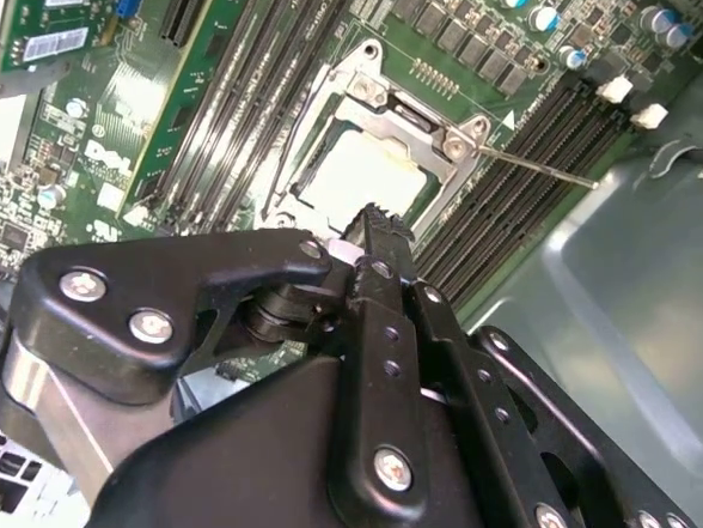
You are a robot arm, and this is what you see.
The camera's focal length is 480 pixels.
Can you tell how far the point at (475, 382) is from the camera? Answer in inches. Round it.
Approximately 4 in
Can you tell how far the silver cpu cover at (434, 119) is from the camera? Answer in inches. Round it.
Approximately 8 in
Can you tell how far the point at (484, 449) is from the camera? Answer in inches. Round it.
Approximately 3 in
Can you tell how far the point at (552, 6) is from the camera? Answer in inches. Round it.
Approximately 7 in
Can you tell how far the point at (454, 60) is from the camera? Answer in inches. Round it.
Approximately 7 in
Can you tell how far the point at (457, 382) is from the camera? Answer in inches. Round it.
Approximately 4 in
